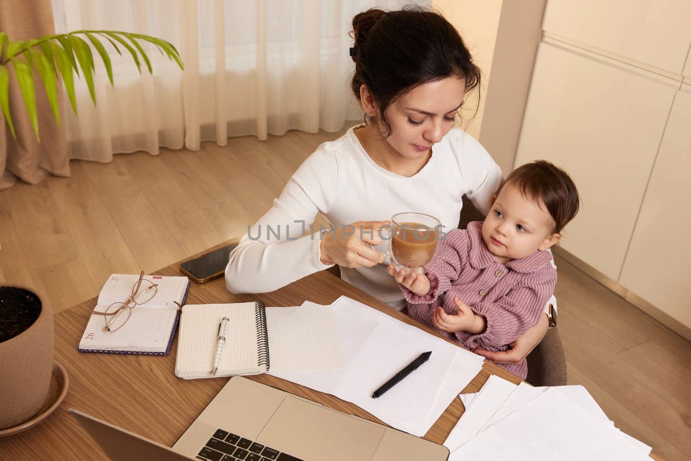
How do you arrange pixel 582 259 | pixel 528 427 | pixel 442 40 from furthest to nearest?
pixel 582 259
pixel 442 40
pixel 528 427

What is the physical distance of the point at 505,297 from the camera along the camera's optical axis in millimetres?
1426

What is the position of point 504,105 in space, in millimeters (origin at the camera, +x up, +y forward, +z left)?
(577, 2861, -733)

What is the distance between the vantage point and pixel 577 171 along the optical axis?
2.74 metres

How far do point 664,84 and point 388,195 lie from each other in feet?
4.70

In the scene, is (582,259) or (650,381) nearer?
(650,381)

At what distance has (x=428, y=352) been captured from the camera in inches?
45.4

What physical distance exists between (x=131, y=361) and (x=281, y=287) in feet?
1.15

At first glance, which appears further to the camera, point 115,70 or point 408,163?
point 115,70

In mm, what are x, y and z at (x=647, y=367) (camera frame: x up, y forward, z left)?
(-523, 2381, -1156)

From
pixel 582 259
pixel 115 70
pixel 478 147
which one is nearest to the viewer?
pixel 478 147

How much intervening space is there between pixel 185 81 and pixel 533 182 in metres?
2.64

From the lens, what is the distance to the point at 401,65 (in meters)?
1.32

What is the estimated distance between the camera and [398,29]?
1337 mm

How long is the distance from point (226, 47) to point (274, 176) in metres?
0.87

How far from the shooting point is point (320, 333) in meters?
1.20

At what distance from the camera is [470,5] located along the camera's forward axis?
2.73m

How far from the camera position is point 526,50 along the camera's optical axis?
2764 millimetres

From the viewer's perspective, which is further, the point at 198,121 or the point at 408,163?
the point at 198,121

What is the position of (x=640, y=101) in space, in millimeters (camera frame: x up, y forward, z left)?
(503, 2430, -1152)

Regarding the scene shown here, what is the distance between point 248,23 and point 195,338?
9.57ft

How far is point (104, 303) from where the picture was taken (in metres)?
1.22

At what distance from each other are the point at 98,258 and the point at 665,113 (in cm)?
242
